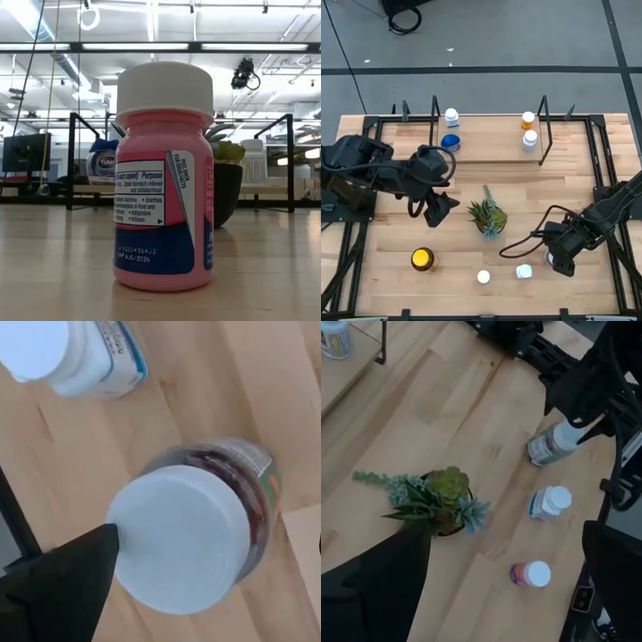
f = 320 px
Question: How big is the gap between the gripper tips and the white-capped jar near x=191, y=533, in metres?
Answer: About 0.015 m

